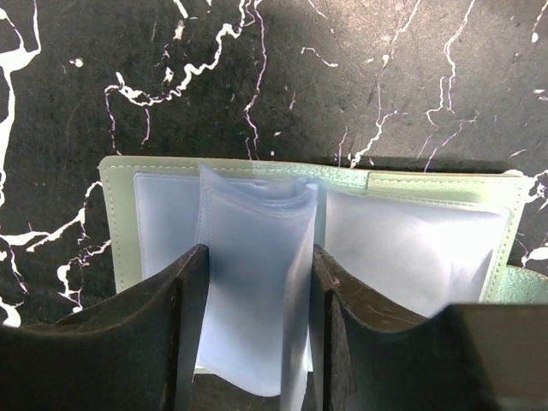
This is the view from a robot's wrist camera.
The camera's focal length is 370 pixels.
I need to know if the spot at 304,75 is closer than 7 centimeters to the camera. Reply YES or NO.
NO
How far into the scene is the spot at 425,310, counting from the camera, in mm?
Estimated at 159 millimeters.
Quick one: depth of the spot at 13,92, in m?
Its depth is about 0.134 meters.
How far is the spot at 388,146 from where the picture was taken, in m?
0.136 meters, roughly.
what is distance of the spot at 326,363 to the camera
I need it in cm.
About 8.3 centimeters from the camera.
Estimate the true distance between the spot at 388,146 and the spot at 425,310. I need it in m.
It comes to 0.074 meters.
